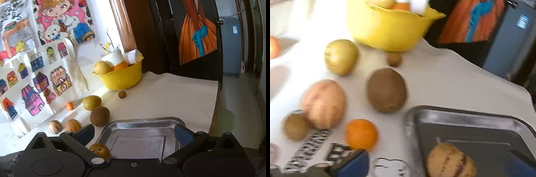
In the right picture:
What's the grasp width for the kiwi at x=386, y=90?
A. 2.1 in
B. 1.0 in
A.
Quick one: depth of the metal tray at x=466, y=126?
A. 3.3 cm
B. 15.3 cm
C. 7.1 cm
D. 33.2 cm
D.
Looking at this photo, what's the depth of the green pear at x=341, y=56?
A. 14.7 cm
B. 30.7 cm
B.
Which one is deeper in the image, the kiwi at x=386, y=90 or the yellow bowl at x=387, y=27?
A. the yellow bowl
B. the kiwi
A.
